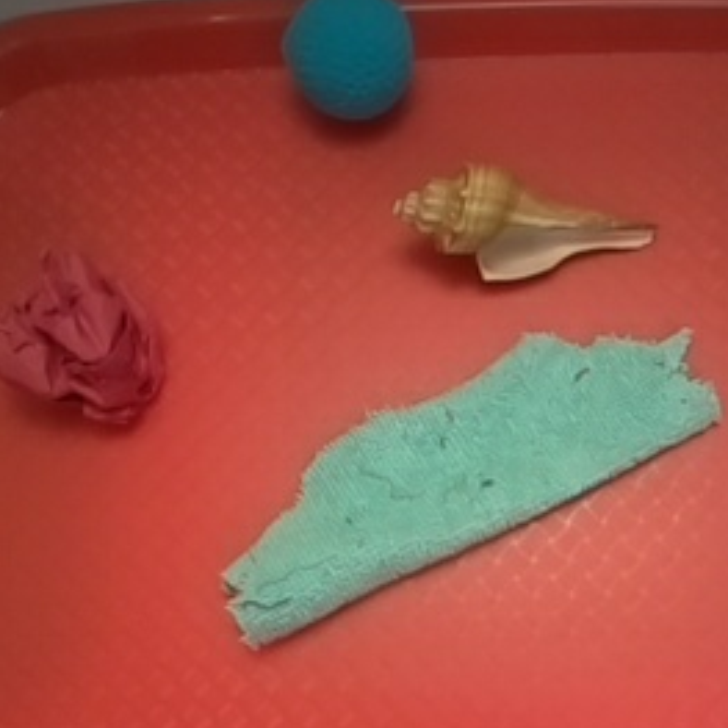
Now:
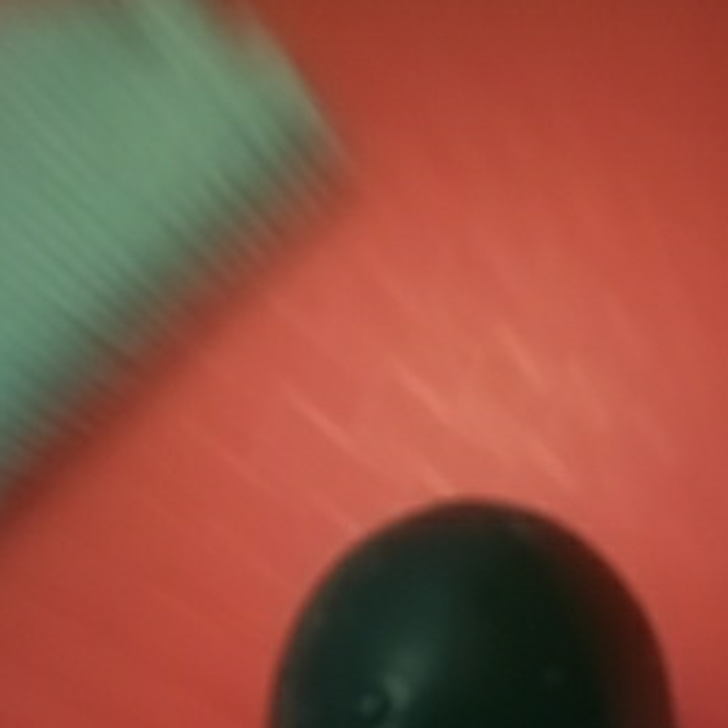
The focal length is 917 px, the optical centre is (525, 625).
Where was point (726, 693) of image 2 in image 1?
out of view
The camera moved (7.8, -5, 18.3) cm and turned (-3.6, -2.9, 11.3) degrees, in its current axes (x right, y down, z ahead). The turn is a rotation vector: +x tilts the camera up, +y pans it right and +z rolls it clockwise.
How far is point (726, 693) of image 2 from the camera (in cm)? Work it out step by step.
In image 1: out of view, so can't triangulate
Estimated depth ≈ 12.3 cm
